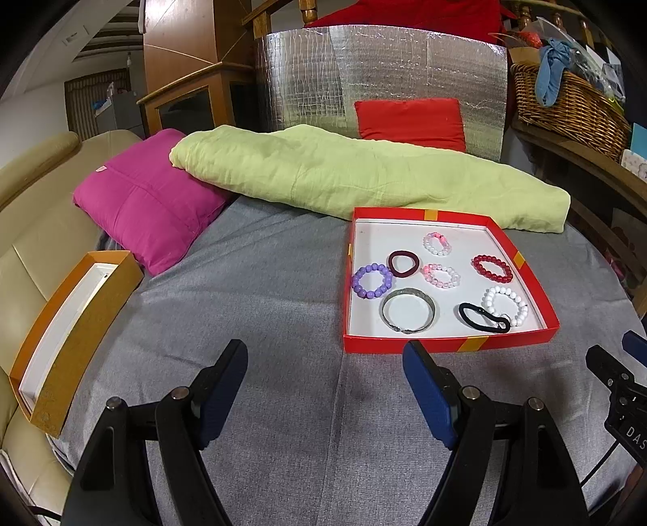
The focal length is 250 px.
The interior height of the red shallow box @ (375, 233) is 2.3 cm.
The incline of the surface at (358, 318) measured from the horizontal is 1 degree.
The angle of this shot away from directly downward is 52 degrees.
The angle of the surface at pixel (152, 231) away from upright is 48 degrees.
